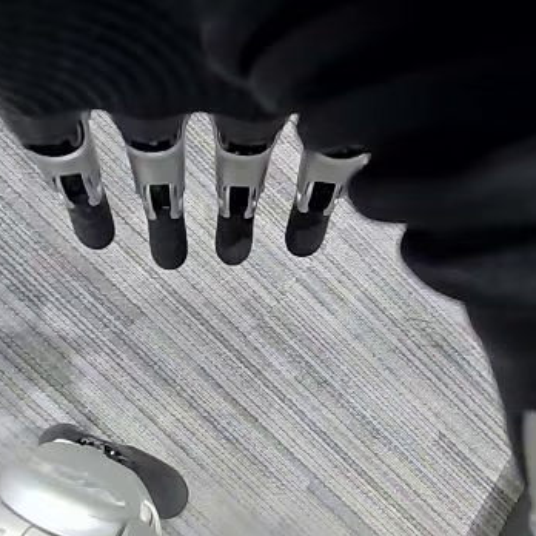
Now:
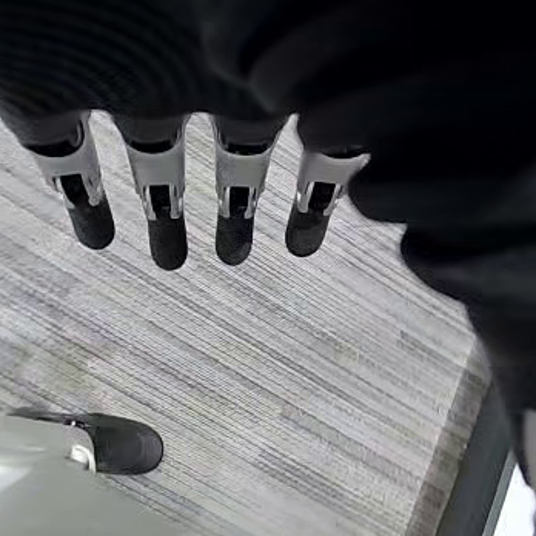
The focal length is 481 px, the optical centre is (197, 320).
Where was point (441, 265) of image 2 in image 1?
on the gripper
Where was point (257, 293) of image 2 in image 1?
[311, 364]
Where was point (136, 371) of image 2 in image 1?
[181, 415]
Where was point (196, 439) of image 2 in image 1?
[224, 494]
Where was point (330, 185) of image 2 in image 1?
on the gripper
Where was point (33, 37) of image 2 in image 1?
on the gripper
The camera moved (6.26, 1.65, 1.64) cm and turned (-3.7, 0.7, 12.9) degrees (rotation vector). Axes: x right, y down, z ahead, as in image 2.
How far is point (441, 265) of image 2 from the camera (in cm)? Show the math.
In image 1: it moves with the camera, so can't triangulate
Depth ~ 6.6 cm
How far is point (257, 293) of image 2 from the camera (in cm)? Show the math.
In image 1: (311, 364)
Lens distortion: small
Corrected for the turn = (311, 364) rotated by (3.7, -0.7, -12.9) degrees = (308, 307)
Disparity in x = 308 - 257 = 51 px
Pixels from centre = 308 - 197 = 111 px
Depth = (focal length * move right - pixels from centre * move ahead) / disparity = (481 * 6.26 - 111 * 1.64) / 51 = (3011.06 - 182.04) / 51 = 2829.02 / 51 = 55.5 cm
